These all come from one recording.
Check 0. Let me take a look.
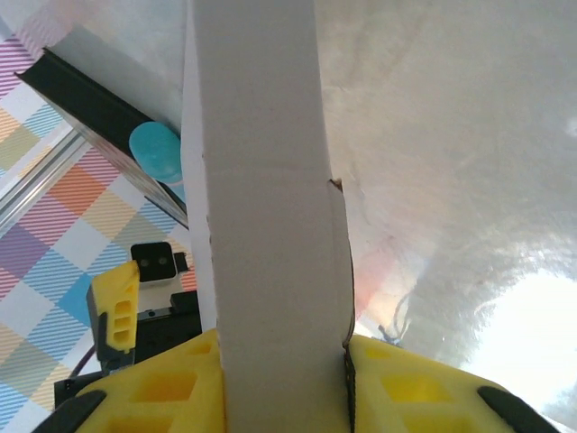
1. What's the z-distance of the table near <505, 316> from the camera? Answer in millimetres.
212
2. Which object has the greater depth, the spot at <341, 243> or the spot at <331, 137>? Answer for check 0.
spot at <331, 137>
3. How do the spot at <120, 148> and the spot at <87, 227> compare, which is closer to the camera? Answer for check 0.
spot at <120, 148>
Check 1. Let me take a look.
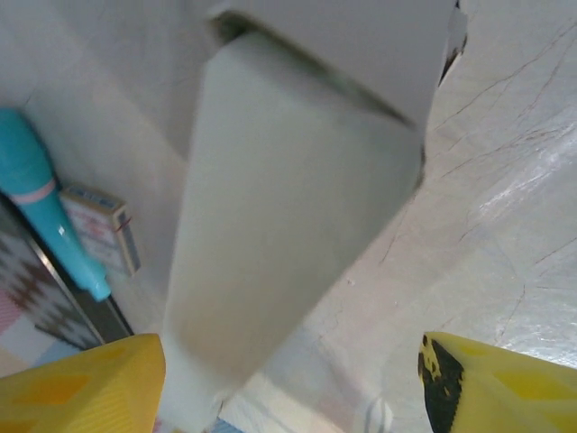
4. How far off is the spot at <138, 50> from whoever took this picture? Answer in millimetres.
202
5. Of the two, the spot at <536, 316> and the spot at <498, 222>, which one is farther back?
spot at <536, 316>
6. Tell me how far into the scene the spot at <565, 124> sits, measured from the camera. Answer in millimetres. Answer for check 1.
142
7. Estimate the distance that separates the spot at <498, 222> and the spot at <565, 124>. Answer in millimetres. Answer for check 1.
56
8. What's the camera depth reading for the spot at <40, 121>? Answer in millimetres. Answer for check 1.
283
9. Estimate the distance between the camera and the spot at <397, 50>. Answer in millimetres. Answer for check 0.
105
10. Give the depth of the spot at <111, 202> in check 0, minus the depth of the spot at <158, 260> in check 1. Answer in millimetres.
465
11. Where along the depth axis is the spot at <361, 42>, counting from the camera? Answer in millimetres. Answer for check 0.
111
